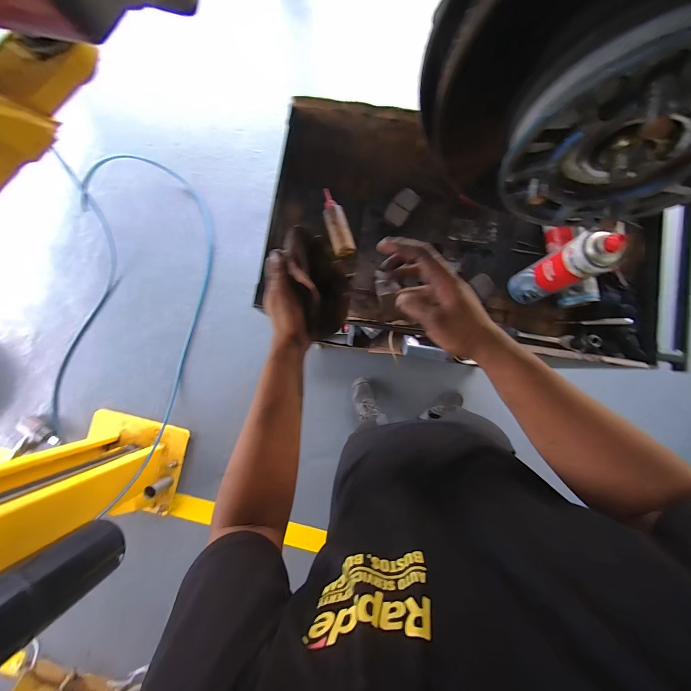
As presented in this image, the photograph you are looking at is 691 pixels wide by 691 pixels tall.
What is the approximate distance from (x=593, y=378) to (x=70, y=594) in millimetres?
2232

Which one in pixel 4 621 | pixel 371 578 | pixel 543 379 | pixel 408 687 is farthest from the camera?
pixel 4 621

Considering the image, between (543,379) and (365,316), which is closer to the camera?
(543,379)

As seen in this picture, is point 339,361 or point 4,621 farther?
point 339,361

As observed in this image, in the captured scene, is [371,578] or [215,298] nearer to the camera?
[371,578]

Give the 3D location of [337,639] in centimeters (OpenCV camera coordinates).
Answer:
(-0.5, 17.5, 17.2)

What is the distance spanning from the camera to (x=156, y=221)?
1.380 m

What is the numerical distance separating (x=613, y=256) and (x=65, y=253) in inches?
80.87

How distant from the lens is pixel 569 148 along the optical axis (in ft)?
0.620

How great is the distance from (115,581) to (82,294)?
4.811 feet

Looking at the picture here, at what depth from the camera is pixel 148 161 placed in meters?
1.386

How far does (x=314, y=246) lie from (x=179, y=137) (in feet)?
4.970

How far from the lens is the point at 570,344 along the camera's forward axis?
584 mm

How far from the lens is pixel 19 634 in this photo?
0.631 metres

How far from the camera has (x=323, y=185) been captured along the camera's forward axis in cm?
63.5

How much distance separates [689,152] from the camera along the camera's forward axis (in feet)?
0.606

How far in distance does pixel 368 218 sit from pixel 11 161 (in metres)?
0.545

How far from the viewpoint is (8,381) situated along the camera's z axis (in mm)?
1447

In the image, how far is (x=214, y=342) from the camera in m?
1.468

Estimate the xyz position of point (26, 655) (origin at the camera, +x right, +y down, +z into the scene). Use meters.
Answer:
(-1.408, 1.370, 1.281)

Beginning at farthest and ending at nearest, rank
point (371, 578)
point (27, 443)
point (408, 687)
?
1. point (27, 443)
2. point (371, 578)
3. point (408, 687)

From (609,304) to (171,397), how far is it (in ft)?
5.259

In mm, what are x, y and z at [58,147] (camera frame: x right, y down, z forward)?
(-1438, -993, 1455)
